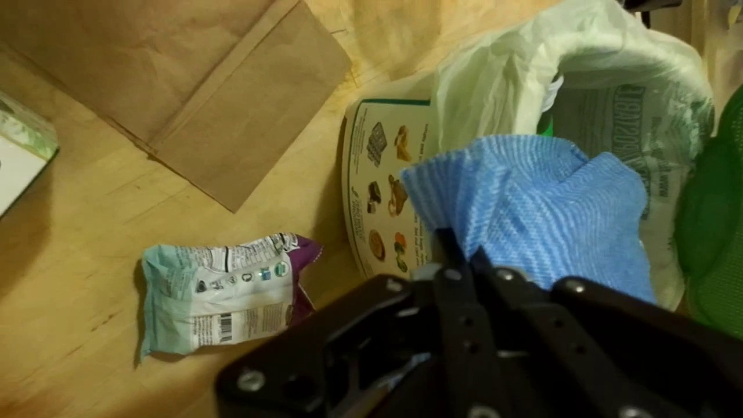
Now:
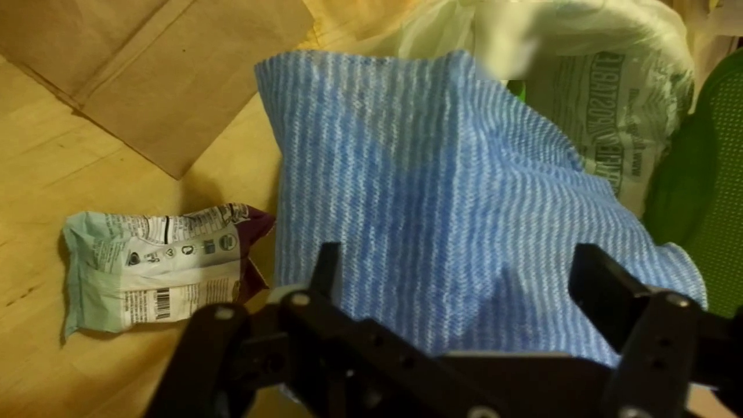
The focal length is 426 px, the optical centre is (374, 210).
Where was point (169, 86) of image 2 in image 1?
[228, 130]
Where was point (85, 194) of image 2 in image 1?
[156, 229]
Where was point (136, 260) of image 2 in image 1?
[203, 287]
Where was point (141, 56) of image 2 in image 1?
[205, 106]
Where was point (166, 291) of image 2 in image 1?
[228, 316]
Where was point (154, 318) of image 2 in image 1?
[218, 341]
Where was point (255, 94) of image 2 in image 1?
[301, 133]
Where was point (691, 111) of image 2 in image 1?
[713, 135]
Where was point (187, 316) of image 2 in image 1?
[247, 338]
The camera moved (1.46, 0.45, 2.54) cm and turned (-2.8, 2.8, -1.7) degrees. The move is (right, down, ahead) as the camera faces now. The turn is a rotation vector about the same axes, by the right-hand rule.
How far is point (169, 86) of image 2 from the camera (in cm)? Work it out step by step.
Same point in image 1: (228, 130)
Lens distortion: small
With the camera's turn undone = (228, 130) rotated by (2.8, -2.8, 1.7) degrees = (205, 102)
Parallax in x = 205 - 169 = 36 px
Pixels from centre = 205 - 374 = -169 px
Depth = (focal length * move right - pixels from centre * move ahead) / parallax = (426 * 1.46 - (-169) * 2.54) / 36 = (621.96 - (-429.26)) / 36 = 1051.22 / 36 = 29.2 cm
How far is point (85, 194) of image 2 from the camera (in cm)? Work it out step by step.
Same point in image 1: (156, 229)
Lens distortion: small
With the camera's turn undone = (156, 229) rotated by (2.8, -2.8, 1.7) degrees = (129, 201)
Parallax in x = 129 - 85 = 44 px
Pixels from centre = 129 - 374 = -245 px
Depth = (focal length * move right - pixels from centre * move ahead) / parallax = (426 * 1.46 - (-245) * 2.54) / 44 = (621.96 - (-622.3)) / 44 = 1244.26 / 44 = 28.3 cm
